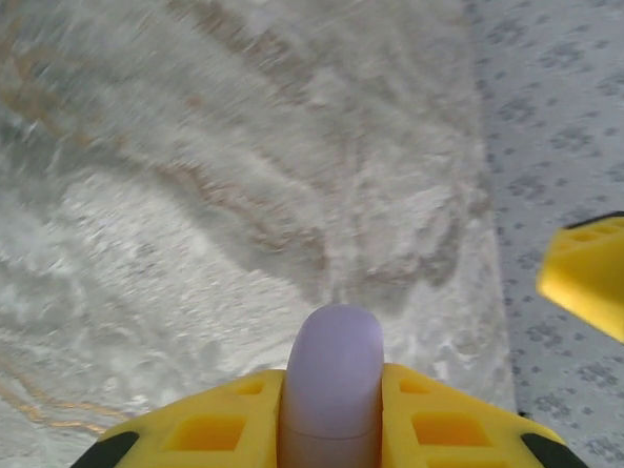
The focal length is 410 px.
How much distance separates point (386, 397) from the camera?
75 millimetres

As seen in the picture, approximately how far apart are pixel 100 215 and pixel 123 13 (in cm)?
9.5

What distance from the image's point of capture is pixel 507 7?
599 mm

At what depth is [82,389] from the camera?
165mm

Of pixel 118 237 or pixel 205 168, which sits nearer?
pixel 118 237

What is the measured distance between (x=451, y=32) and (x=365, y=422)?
0.548 metres

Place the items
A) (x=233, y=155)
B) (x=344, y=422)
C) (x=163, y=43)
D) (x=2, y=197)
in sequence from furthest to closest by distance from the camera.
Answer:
(x=233, y=155)
(x=163, y=43)
(x=2, y=197)
(x=344, y=422)

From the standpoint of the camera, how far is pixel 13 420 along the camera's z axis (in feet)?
0.484

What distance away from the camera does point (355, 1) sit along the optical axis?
34.3 centimetres

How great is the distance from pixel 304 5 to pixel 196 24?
103 millimetres

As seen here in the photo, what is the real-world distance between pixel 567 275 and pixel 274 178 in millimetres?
165

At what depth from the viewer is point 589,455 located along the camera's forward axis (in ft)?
2.011

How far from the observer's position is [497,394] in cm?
53.7

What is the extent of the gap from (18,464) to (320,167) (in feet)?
0.726

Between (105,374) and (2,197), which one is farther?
(105,374)

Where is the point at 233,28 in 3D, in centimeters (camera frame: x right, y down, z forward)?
(-4.6, -11.9, 23.9)

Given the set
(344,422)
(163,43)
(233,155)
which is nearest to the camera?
(344,422)

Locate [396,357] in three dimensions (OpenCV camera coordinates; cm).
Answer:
(7.2, 10.5, 34.8)

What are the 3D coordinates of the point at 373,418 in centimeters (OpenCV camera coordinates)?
(1.2, 3.5, 7.7)

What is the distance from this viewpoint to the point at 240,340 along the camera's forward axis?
0.226 m

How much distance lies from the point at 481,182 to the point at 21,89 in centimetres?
51.7

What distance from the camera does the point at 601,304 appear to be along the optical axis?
0.171 meters
